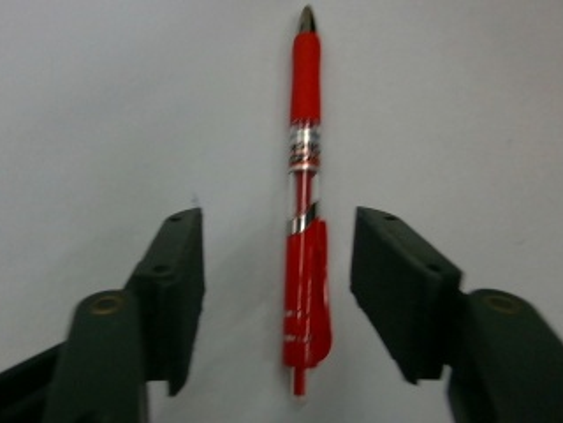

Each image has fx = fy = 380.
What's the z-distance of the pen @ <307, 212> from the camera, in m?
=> about 0.140 m
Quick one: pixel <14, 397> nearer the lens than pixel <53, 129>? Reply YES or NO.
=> YES
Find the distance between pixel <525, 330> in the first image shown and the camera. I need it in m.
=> about 0.064 m
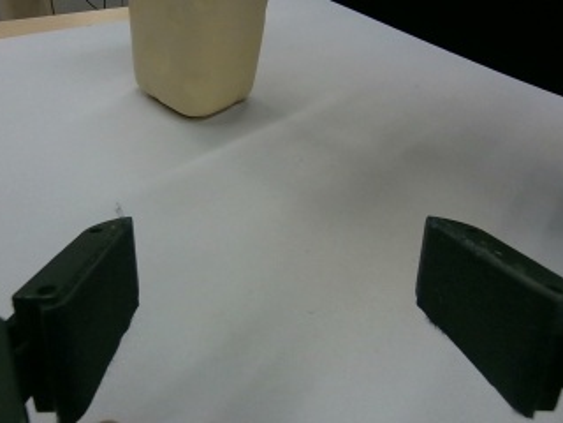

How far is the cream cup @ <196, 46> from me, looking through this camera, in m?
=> about 0.258 m
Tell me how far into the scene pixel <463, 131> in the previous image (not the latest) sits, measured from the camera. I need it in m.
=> about 0.161 m
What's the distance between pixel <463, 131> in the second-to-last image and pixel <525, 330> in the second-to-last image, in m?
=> about 0.115 m
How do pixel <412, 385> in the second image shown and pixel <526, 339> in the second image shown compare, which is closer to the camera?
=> pixel <526, 339> in the second image shown
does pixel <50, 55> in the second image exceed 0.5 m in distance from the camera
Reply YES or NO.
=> NO
